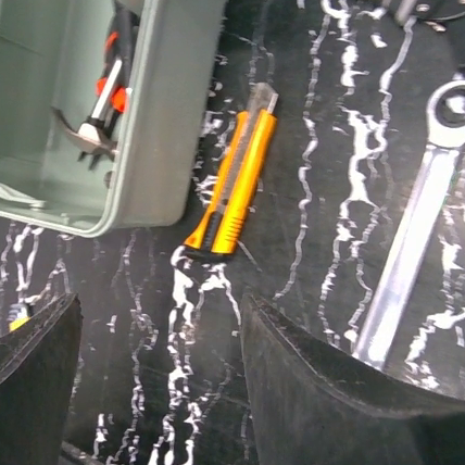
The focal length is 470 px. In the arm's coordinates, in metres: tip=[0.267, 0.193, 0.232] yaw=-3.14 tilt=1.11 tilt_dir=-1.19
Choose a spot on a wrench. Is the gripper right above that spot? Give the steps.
Wrench: at (415, 227)
Where the gripper would land: (339, 293)
Error right in the image ≈ 0.050 m
Error up in the image ≈ 0.041 m
Image right, in the arm's axes = (cos(yaw), sin(yaw)) = (cos(-3.14), sin(-3.14)) = (-1.000, -0.002)
Image up, in the arm's axes = (-sin(yaw), cos(yaw)) = (0.002, -1.000)
Move = error right · image right + error up · image up = 0.050 · (-1.000, -0.002) + 0.041 · (0.002, -1.000) = (-0.050, -0.041) m
Goal = tip + move = (0.267, 0.193) + (-0.050, -0.041) = (0.217, 0.152) m
Length of the move = √((-0.050)² + (-0.041)²) = 0.065 m
Lined up (within 0.02 m)? 0.065 ≥ 0.02, so no
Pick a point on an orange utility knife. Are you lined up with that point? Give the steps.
Orange utility knife: at (236, 184)
Where the gripper would land: (339, 293)
Error right in the image ≈ -0.068 m
Error up in the image ≈ 0.082 m
Image right, in the arm's axes = (cos(yaw), sin(yaw)) = (cos(-3.14), sin(-3.14)) = (-1.000, -0.002)
Image up, in the arm's axes = (-sin(yaw), cos(yaw)) = (0.002, -1.000)
Move = error right · image right + error up · image up = -0.068 · (-1.000, -0.002) + 0.082 · (0.002, -1.000) = (0.068, -0.082) m
Goal = tip + move = (0.267, 0.193) + (0.068, -0.082) = (0.335, 0.111) m
Length of the move = √(0.068² + (-0.082)²) = 0.107 m
Lined up (within 0.02 m)? 0.107 ≥ 0.02, so no
